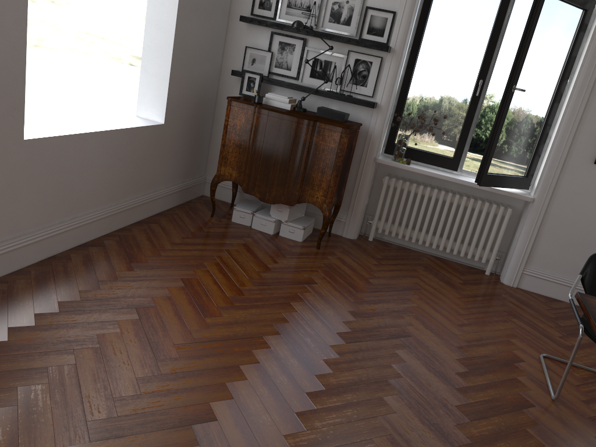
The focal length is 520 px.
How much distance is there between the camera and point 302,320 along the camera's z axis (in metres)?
3.60

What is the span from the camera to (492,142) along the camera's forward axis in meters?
4.60

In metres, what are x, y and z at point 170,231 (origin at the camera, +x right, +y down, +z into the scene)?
(-1.15, -0.03, 4.66)

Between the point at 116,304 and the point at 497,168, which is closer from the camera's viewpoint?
the point at 116,304

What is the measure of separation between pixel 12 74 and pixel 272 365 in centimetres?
226

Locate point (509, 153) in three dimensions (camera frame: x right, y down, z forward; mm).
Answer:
(1965, -751, 4793)

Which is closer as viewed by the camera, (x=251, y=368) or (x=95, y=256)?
(x=251, y=368)

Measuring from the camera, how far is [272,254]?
15.3ft

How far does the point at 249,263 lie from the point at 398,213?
188 cm

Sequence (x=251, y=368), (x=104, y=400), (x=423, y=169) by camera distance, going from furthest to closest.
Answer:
(x=423, y=169) > (x=251, y=368) > (x=104, y=400)

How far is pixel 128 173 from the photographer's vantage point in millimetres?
4396

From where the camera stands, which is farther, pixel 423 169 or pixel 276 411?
pixel 423 169

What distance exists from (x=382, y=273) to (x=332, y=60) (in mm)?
2148

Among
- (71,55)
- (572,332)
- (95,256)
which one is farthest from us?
(71,55)

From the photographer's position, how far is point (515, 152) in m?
4.83

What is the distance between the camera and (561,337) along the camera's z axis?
423 cm

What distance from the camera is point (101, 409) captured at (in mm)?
2398

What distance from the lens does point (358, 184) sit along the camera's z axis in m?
5.33

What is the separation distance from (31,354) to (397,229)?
383 cm

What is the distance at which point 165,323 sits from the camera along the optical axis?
3198 millimetres

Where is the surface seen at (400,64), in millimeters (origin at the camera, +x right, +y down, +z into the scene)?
(978, -1633, 4943)

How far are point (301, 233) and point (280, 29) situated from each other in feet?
6.61

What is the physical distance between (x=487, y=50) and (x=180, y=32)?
2864 mm
